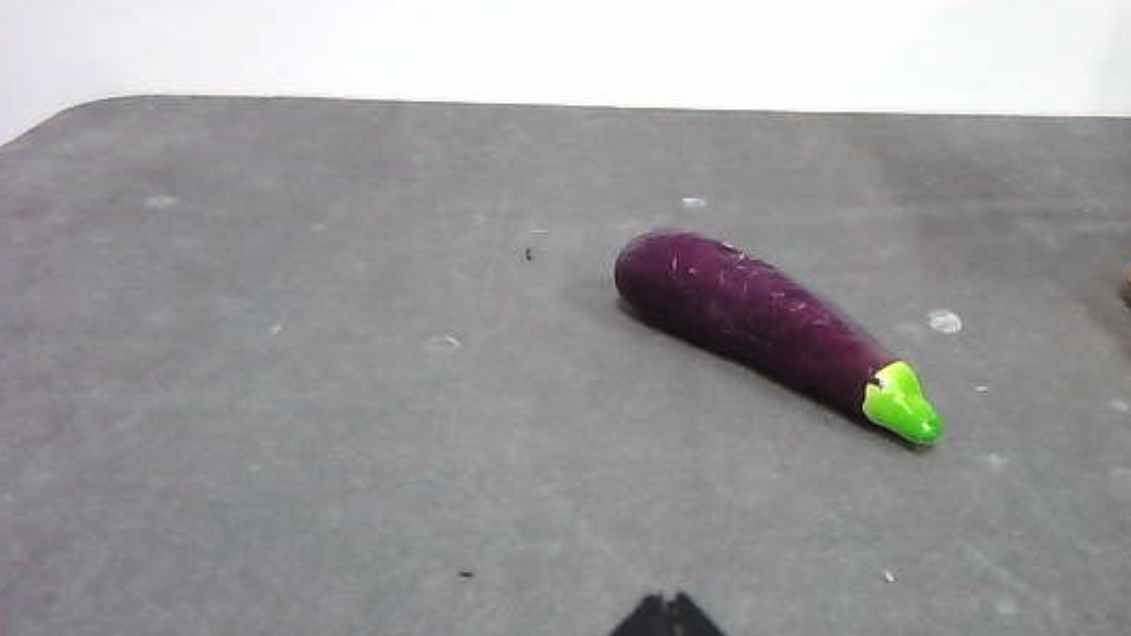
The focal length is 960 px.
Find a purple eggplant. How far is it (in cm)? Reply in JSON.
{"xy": [766, 322], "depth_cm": 38.9}
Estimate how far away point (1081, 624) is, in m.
0.291
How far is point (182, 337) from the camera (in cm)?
41.5
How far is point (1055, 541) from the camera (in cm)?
32.2
